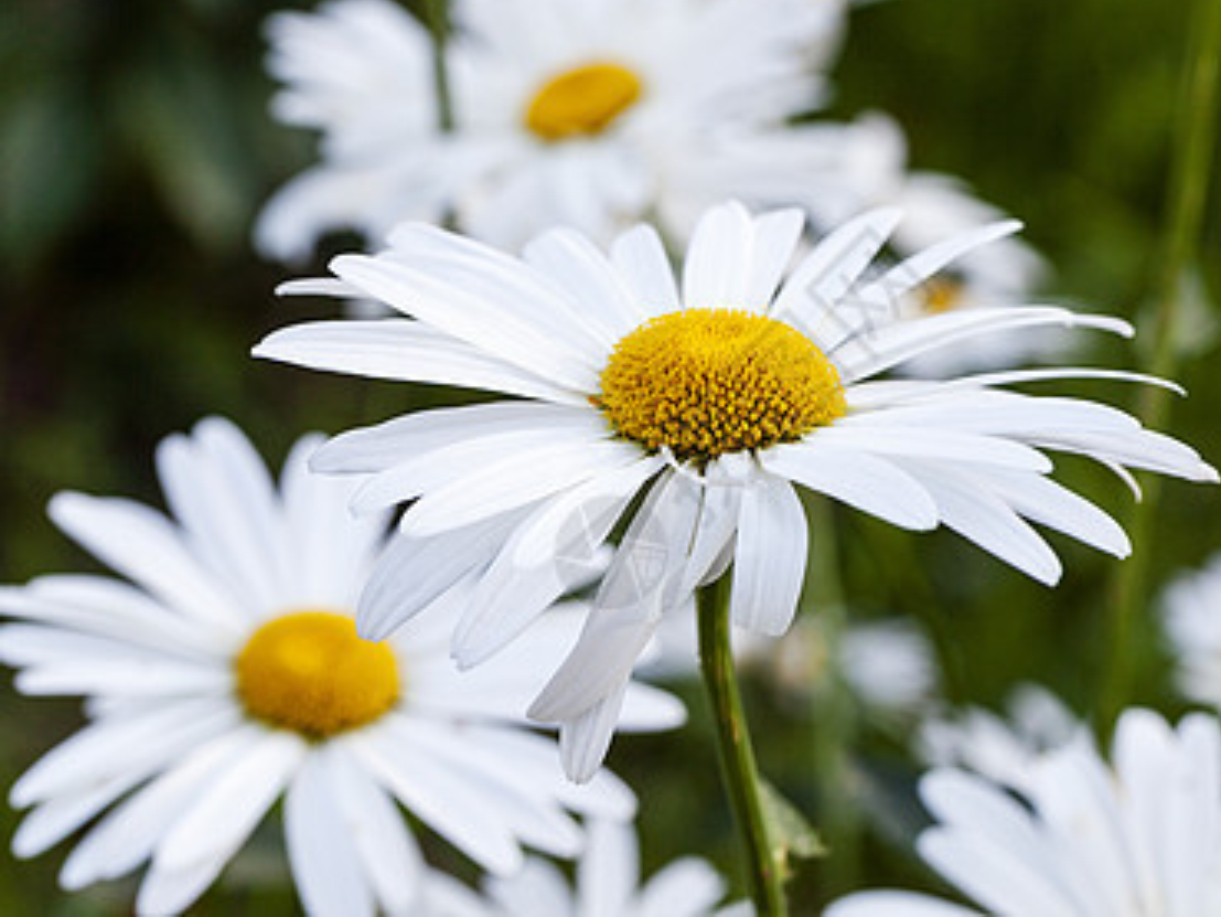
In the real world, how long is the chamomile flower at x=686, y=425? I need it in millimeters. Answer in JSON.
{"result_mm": 67}
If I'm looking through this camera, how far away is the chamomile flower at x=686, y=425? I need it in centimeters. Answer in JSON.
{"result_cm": 22.6}
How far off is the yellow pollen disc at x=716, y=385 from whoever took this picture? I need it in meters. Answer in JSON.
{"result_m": 0.222}
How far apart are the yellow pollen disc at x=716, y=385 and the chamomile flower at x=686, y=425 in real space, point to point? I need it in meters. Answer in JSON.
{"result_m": 0.005}
